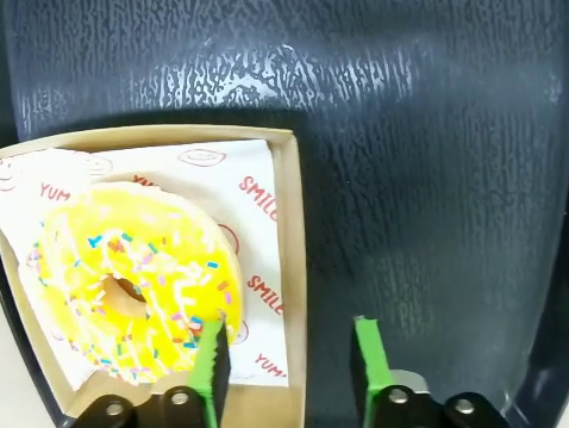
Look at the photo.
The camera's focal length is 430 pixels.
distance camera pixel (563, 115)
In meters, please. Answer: I'd estimate 0.149 m.
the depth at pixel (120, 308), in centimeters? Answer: Roughly 15.6 cm from the viewpoint.
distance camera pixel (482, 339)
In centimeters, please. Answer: That's 19.1 cm.
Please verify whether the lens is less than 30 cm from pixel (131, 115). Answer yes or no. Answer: yes
